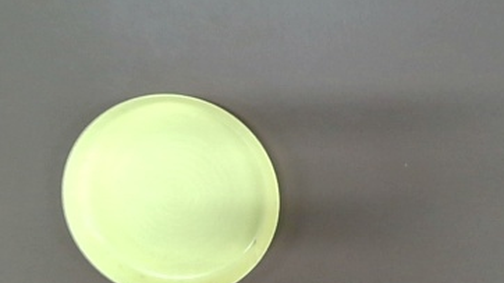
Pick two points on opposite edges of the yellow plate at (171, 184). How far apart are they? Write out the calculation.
Real size ~ 18.7 cm
Edges: (63, 197), (277, 197)
Apparent size = 277 - 63 = 214 px
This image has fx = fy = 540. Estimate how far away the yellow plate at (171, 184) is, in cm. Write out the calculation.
Distance = focal length * real size / apparent size = 540 * 18.7 / 214 = 47.2 cm
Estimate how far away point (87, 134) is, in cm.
45.6
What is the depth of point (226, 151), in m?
0.46
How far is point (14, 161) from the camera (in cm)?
46.9
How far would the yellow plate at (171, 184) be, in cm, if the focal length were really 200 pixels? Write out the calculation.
Distance = focal length * real size / apparent size = 200 * 18.7 / 214 = 17.5 cm
